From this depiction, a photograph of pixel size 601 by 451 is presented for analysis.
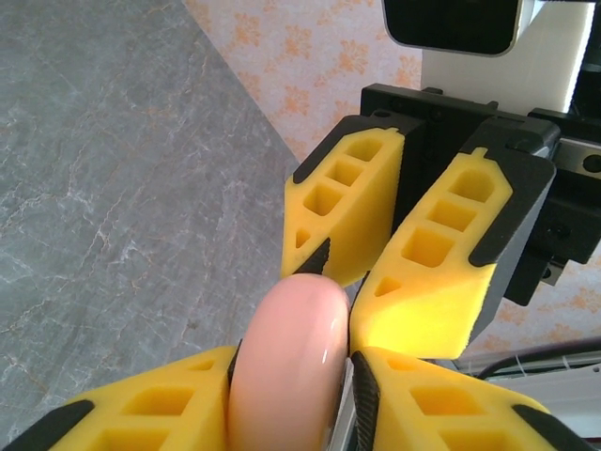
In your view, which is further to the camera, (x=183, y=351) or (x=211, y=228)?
(x=211, y=228)

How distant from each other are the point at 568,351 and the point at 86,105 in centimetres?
89.7

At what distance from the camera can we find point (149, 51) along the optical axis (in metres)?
0.483

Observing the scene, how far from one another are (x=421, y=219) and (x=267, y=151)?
0.513 meters

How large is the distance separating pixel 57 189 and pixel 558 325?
32.76 inches

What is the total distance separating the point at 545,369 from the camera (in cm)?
70.7

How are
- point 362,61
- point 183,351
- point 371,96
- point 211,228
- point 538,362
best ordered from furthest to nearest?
point 538,362 → point 362,61 → point 211,228 → point 183,351 → point 371,96

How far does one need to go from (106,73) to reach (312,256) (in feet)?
1.409

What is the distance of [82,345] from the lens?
0.306 meters

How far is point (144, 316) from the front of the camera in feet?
1.161

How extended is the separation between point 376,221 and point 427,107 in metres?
0.046

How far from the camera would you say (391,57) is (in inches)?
21.89

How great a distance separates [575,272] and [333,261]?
0.698m

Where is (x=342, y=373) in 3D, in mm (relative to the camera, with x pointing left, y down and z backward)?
(-10, 32, -79)

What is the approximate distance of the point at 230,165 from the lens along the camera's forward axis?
1.700 ft

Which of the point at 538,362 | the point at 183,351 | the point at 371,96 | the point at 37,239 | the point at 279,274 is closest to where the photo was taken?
the point at 371,96

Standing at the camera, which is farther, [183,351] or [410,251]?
[183,351]

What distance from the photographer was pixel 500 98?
138 mm

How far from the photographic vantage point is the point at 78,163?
360mm

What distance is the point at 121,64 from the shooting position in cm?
44.1

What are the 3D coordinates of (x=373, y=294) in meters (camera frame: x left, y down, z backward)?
(-0.019, 0.017, -0.091)

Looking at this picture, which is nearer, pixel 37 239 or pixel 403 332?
pixel 403 332

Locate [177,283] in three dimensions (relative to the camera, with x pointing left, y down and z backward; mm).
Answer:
(126, 61, -393)
